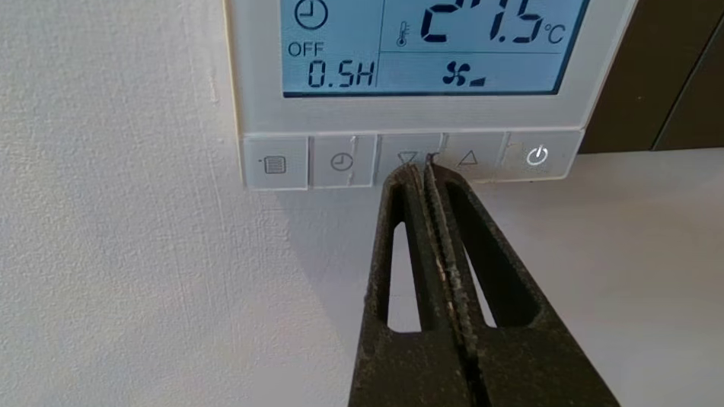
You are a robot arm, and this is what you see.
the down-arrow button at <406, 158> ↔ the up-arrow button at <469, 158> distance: 1.6cm
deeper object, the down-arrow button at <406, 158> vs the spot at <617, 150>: the spot at <617, 150>
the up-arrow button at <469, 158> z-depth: 12.3cm
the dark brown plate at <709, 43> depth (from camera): 12.5cm
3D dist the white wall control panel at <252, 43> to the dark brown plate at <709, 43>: 11.4cm
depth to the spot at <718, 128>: 14.6cm
